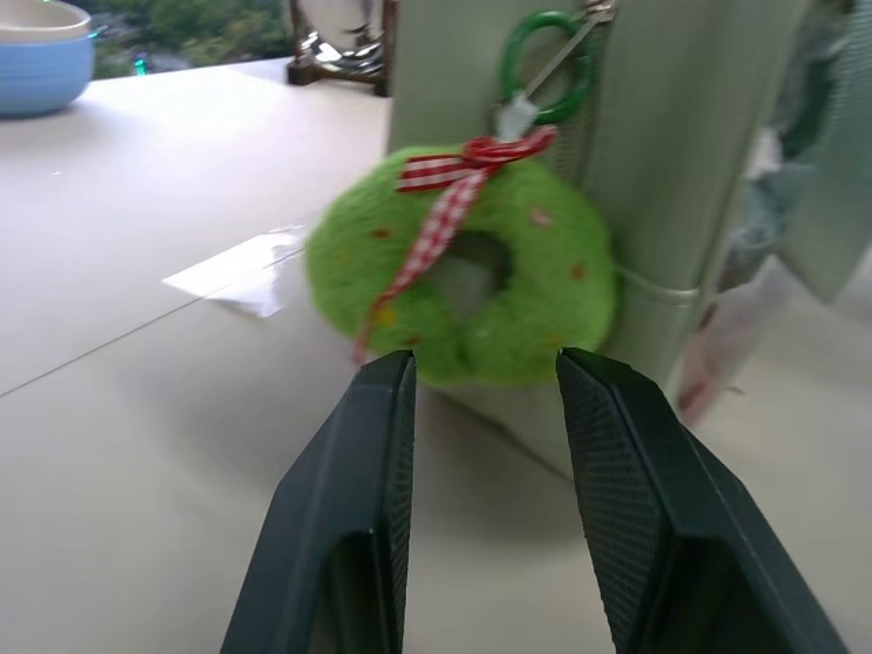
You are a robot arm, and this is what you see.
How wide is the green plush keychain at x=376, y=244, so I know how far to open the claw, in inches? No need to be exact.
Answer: 3 inches
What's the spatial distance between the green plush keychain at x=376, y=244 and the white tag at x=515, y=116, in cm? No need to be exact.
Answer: 4 centimeters
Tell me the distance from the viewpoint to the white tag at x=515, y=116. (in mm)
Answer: 122 millimeters
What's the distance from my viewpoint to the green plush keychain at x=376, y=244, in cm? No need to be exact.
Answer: 13 centimeters
